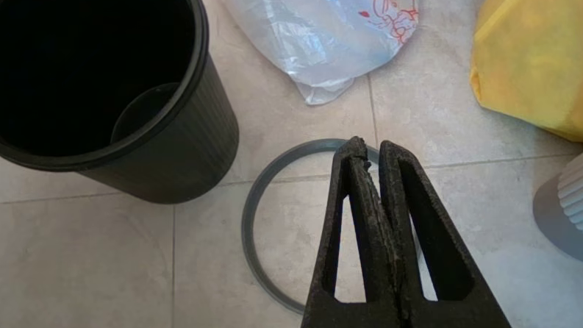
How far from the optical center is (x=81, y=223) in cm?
68.4

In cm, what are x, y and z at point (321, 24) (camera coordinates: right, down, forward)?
(4.1, -18.7, 62.8)

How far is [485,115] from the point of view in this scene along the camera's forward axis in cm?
66.0

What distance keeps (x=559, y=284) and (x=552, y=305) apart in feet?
0.10

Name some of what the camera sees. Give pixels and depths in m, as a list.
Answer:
- yellow tote [574, 48]: 0.495 m
- bin [88, 66]: 0.629 m
- full trash bag [323, 2]: 0.611 m

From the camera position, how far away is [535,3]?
52.4cm

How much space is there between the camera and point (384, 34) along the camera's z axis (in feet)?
2.12

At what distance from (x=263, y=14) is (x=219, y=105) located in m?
0.15

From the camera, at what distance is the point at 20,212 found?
0.70m

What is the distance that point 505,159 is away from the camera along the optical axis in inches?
25.18

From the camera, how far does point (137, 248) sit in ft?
2.18

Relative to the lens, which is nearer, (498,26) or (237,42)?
(498,26)

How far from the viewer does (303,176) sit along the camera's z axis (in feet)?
2.19

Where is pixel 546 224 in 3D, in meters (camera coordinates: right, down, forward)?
(0.337, 0.080, 0.583)

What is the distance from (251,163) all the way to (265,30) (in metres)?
0.18

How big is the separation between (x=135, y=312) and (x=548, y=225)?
0.56 m
